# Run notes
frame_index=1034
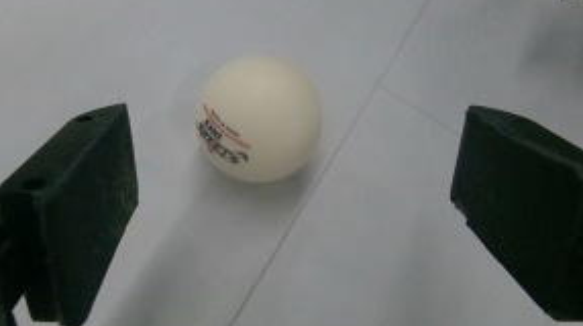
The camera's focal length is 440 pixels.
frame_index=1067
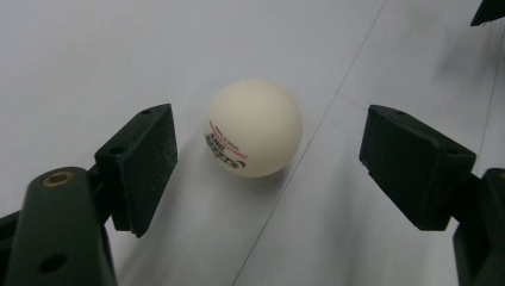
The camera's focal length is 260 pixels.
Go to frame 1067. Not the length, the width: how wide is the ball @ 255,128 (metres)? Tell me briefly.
Close to 0.036 m.
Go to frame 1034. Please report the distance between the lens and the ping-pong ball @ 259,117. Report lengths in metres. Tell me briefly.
0.123 m, roughly.
